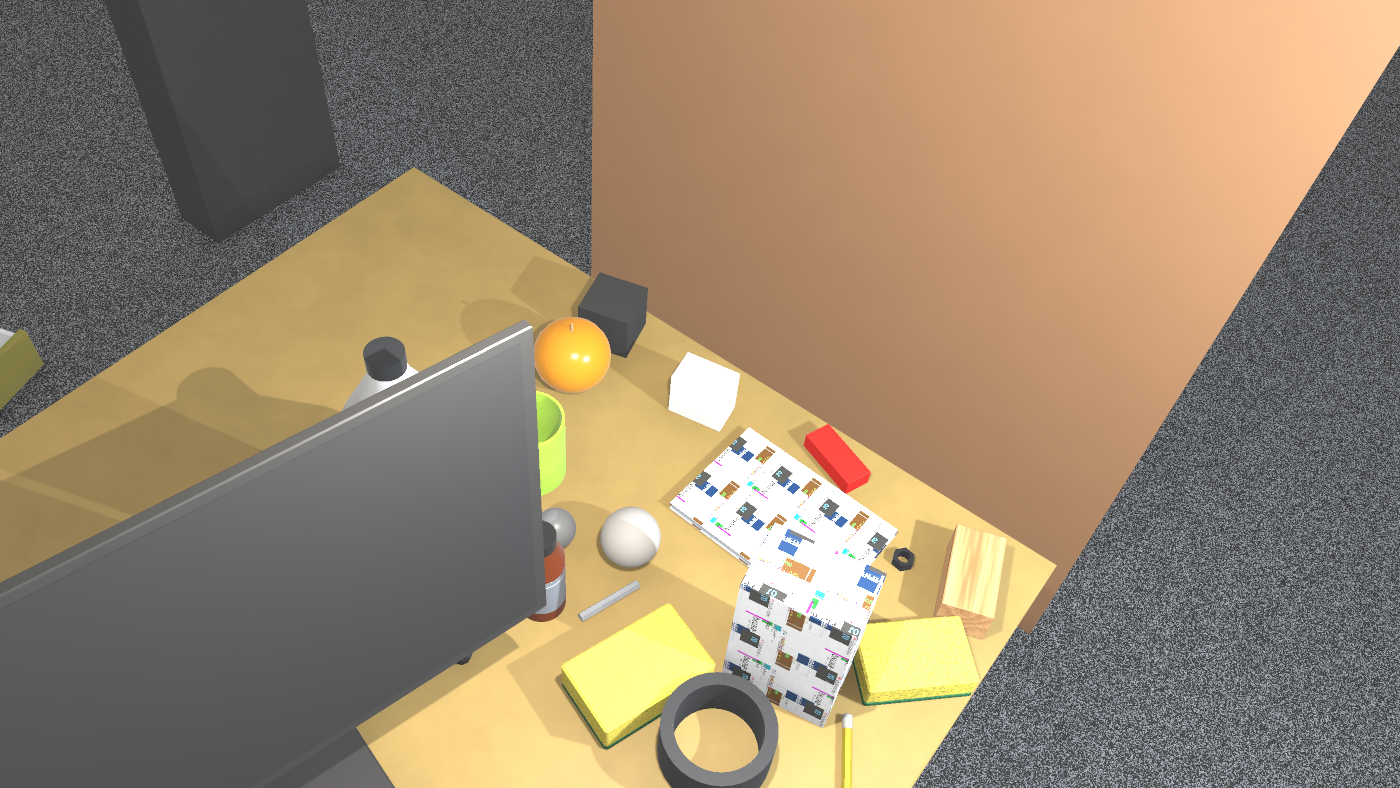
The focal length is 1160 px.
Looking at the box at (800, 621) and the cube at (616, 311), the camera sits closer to the box.
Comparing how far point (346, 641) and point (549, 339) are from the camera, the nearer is point (346, 641).
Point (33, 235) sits 222cm from the camera.
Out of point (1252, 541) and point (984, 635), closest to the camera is point (984, 635).
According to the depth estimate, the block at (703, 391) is 118cm from the camera.
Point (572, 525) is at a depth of 109cm.
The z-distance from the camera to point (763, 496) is 116cm.
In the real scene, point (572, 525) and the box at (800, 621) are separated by 28cm, point to point.
